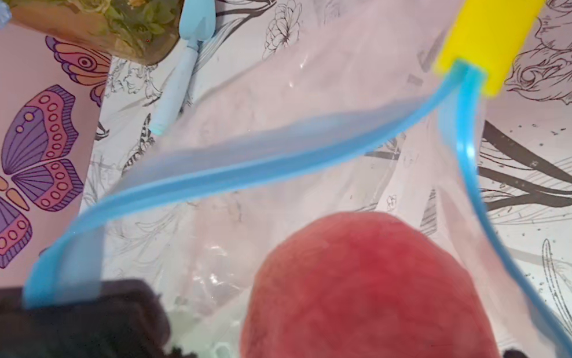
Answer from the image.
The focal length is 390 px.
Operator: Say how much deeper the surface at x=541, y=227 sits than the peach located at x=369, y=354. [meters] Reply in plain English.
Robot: Relative to the camera, the surface at x=541, y=227 is deeper than the peach located at x=369, y=354 by 0.139 m.
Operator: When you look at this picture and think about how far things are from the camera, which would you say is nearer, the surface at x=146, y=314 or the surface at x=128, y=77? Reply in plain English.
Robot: Of the surface at x=128, y=77 and the surface at x=146, y=314, the one nearer the lens is the surface at x=146, y=314.
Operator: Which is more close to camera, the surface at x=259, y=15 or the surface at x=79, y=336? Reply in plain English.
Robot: Of the two, the surface at x=259, y=15 and the surface at x=79, y=336, the one nearest the camera is the surface at x=79, y=336.
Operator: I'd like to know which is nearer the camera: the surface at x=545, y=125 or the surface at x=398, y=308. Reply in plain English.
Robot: Comparing the surface at x=545, y=125 with the surface at x=398, y=308, the nearer to the camera is the surface at x=398, y=308.
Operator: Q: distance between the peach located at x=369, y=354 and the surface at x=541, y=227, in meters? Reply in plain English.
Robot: The vector from the peach located at x=369, y=354 to the surface at x=541, y=227 has a length of 0.199 m.
